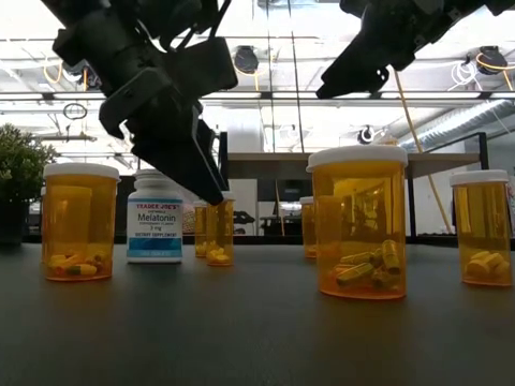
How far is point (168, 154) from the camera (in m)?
0.279
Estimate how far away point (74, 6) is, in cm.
32.4
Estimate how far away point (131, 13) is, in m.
0.340
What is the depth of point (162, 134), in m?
0.269
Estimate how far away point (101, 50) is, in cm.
30.7
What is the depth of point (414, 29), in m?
0.332
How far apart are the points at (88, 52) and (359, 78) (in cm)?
30.8
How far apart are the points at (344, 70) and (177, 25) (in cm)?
17.8
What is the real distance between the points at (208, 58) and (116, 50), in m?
0.082
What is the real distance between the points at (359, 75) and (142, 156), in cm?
29.8
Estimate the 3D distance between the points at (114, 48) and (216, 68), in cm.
9.2
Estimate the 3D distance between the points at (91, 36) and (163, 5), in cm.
6.9
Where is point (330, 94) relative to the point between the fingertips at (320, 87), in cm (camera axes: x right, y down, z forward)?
1.9, 0.3, 1.9
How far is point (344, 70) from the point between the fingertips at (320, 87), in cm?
3.9
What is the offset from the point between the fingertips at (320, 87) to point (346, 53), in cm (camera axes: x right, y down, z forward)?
1.5, -2.4, -3.7
